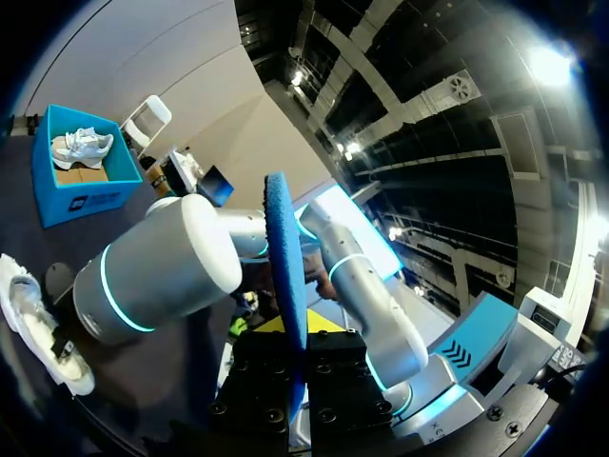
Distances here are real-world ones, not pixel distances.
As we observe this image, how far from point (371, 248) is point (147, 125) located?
8.743 feet

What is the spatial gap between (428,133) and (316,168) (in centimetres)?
318.7

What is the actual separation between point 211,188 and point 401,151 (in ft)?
15.333

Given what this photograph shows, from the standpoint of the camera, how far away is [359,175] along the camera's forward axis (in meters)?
6.715

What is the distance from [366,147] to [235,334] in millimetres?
5659

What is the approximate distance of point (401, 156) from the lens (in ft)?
14.981

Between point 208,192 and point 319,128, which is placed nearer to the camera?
point 208,192

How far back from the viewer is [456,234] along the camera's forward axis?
14.060 feet

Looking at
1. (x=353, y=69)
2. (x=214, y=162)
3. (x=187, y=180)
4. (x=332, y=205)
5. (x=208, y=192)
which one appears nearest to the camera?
(x=187, y=180)

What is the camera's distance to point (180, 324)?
512 mm

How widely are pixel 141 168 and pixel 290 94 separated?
6.828m

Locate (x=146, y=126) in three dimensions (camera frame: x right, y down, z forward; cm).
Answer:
(-174.8, -119.2, 149.0)

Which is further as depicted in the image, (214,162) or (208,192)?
(214,162)

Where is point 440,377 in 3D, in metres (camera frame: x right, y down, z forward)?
(0.351, 0.370, 0.323)

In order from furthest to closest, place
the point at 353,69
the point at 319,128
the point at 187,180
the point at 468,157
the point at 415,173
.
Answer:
the point at 319,128
the point at 415,173
the point at 353,69
the point at 468,157
the point at 187,180

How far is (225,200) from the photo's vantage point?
6.186ft

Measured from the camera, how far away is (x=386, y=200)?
6.266 m

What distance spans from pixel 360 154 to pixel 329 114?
160.7 centimetres

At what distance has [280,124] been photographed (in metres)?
2.150

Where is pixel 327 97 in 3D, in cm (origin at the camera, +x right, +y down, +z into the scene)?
(73.7, -401.6, 497.0)

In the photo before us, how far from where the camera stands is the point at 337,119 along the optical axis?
5.467 meters

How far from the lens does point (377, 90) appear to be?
349.6 centimetres
